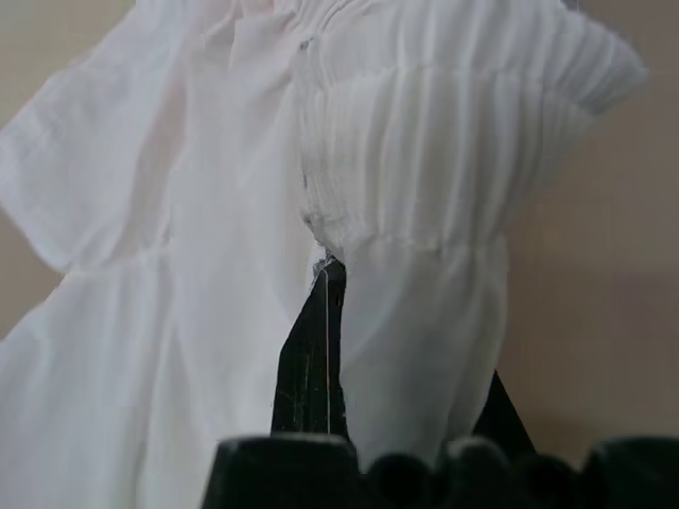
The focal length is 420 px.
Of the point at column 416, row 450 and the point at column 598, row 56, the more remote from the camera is the point at column 598, row 56.
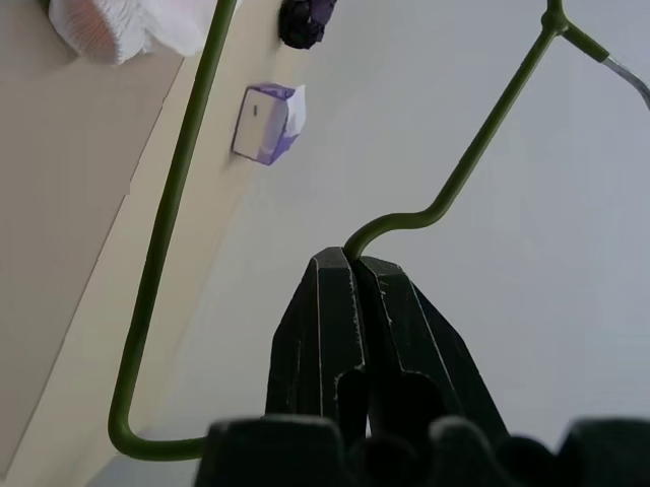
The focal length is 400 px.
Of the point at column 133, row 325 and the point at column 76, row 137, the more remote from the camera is the point at column 76, row 137.
